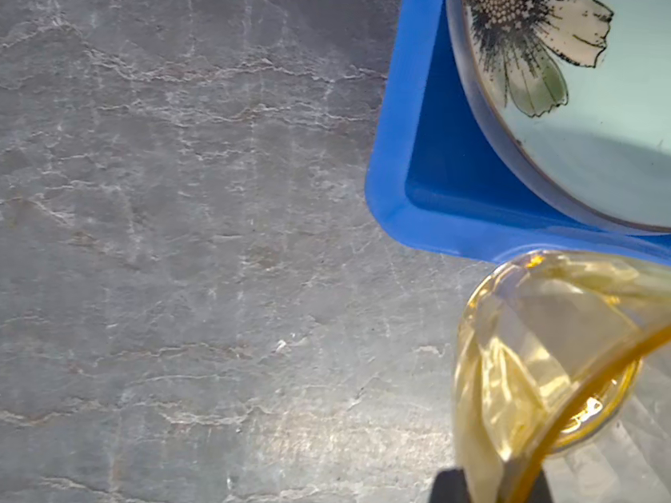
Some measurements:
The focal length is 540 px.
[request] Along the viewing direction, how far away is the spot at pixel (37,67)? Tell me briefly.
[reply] Roughly 26.8cm from the viewpoint.
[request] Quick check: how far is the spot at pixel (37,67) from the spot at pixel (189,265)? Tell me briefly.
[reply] Just about 10.1cm.
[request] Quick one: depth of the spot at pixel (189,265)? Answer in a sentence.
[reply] It's 27.6cm away.
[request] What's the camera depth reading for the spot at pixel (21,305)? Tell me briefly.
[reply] Approximately 28.3cm.
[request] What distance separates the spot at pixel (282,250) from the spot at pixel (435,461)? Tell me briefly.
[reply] Close to 12.6cm.
